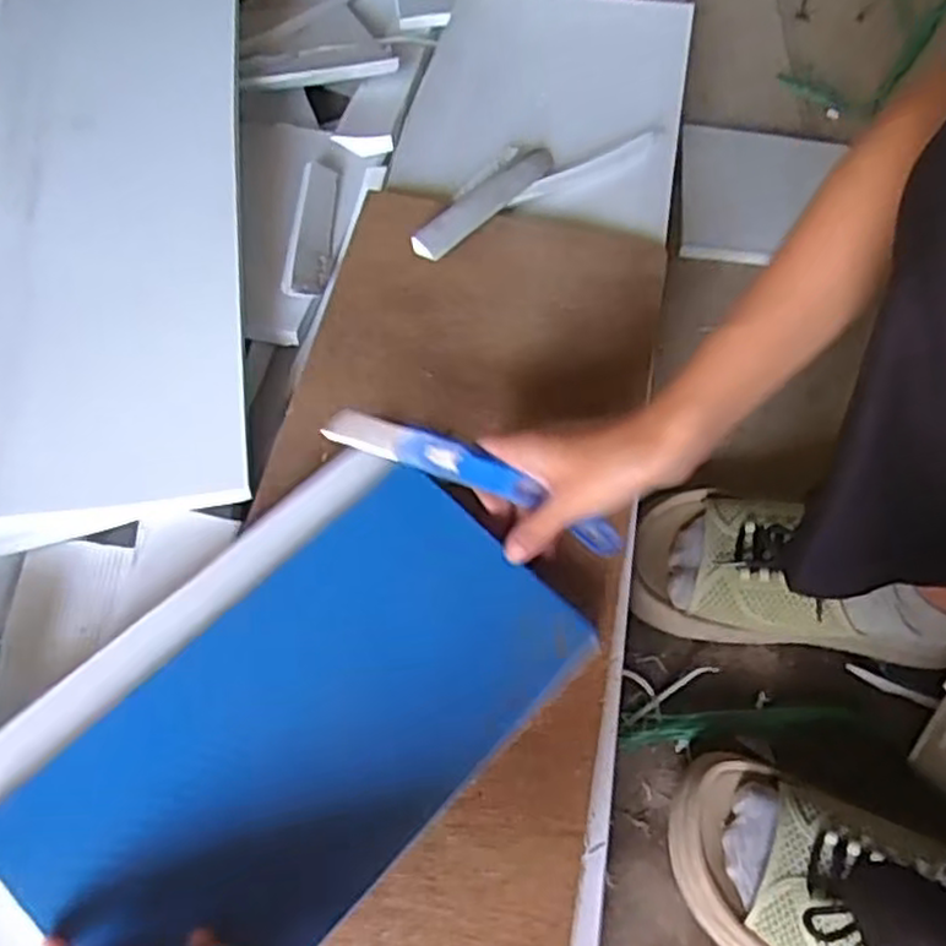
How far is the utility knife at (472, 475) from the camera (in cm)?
47.7
